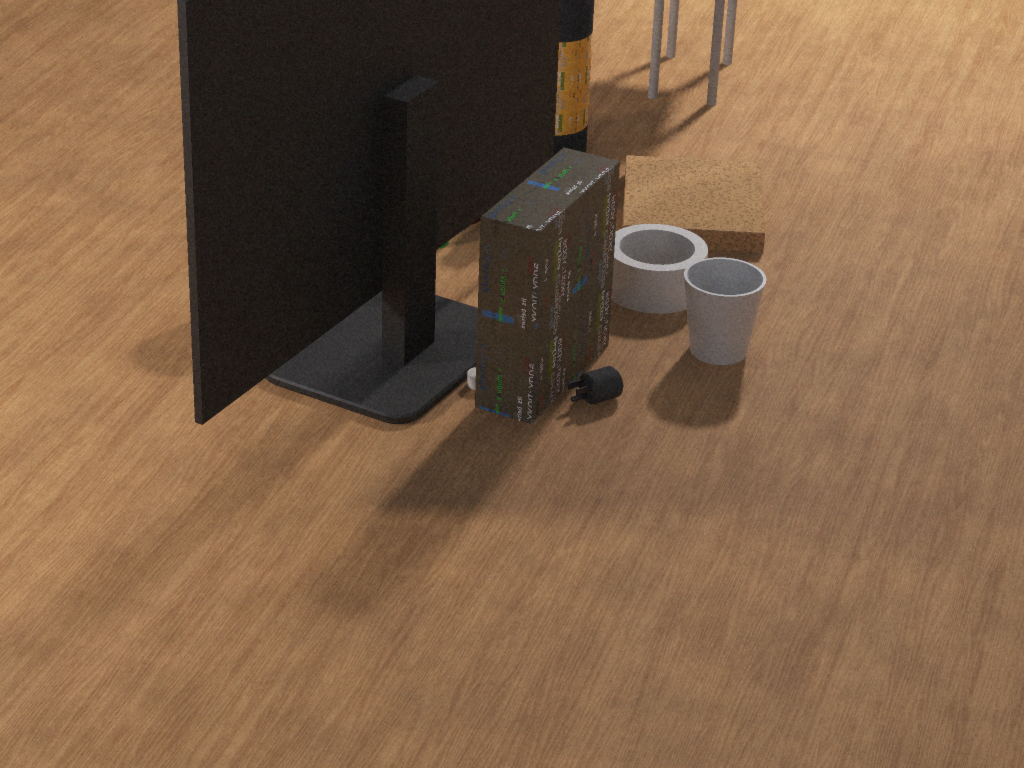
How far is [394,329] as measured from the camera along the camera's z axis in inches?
86.08

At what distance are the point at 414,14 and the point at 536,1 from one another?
9.30 inches

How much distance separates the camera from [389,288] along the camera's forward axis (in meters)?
2.17

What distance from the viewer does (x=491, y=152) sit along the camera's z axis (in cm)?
229.4

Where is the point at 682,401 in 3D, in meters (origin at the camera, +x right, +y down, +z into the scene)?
(0.159, 0.016, 2.182)

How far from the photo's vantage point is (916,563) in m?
1.97

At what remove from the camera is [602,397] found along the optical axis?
2161 millimetres

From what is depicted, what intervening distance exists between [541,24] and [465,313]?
0.30 m

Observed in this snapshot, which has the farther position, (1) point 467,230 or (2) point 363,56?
(1) point 467,230

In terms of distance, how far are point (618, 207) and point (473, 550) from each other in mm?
668

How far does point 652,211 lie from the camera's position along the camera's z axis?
246.6 cm

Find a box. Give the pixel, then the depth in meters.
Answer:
[545,283], 2.080 meters

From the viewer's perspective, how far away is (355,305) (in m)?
2.14

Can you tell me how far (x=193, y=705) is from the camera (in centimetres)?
177.5

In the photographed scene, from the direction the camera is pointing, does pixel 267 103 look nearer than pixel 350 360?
Yes

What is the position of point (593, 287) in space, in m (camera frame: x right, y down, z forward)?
(0.076, -0.090, 2.189)

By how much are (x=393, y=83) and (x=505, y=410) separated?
314 millimetres

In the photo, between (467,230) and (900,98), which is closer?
(467,230)
